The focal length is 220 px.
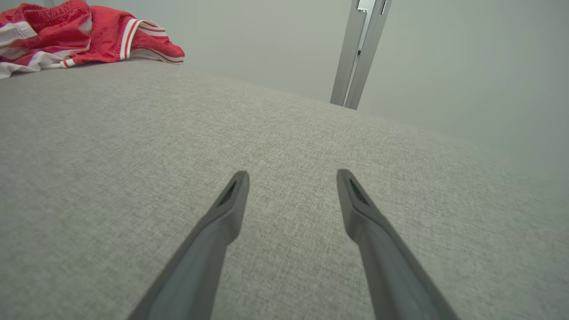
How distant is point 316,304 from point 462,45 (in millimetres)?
559

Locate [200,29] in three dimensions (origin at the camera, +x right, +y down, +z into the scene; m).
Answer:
(-0.253, -0.388, 0.645)

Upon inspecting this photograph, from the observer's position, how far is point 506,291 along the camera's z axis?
106mm

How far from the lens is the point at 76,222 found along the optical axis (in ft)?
0.371

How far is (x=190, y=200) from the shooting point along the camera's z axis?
5.17 inches

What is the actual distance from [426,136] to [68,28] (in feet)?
1.648

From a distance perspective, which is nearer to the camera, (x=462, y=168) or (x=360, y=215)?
(x=360, y=215)

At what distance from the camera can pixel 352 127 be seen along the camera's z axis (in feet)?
0.770

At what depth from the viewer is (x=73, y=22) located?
0.984 feet

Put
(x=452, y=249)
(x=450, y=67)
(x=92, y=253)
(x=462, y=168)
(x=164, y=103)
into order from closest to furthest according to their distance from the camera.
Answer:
1. (x=92, y=253)
2. (x=452, y=249)
3. (x=462, y=168)
4. (x=164, y=103)
5. (x=450, y=67)

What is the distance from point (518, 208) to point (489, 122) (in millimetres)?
440

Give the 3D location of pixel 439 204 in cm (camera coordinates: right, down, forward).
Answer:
(10.6, 3.1, 15.0)

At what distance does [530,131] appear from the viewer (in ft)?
1.473

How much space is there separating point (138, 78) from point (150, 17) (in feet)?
1.947

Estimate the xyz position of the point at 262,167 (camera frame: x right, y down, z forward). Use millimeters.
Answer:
(-17, 6, 160)

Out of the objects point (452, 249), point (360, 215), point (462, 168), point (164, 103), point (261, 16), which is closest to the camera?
point (360, 215)

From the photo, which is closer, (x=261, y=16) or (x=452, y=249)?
(x=452, y=249)

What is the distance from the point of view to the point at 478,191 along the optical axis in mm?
168

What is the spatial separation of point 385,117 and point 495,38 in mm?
250

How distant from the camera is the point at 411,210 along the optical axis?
0.143 metres

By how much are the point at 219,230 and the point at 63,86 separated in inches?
12.30

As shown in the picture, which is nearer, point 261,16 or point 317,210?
point 317,210

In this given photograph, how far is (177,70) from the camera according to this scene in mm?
339
